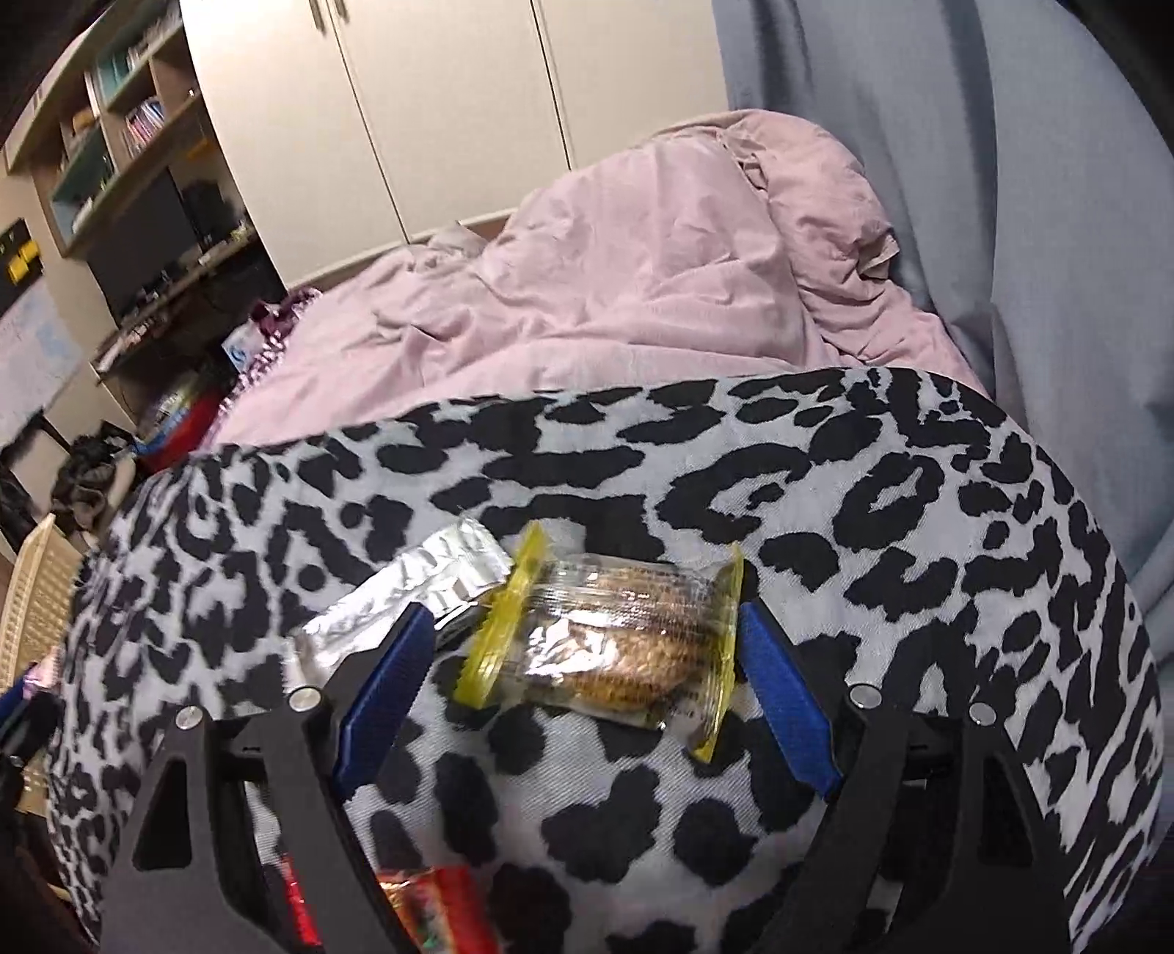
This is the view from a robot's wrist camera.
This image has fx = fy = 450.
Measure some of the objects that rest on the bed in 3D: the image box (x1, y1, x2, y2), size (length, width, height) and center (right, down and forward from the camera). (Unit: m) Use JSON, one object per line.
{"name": "clear yellow snack package", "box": [453, 522, 743, 762], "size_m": [0.068, 0.055, 0.023], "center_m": [0.005, 0.042, 0.115]}

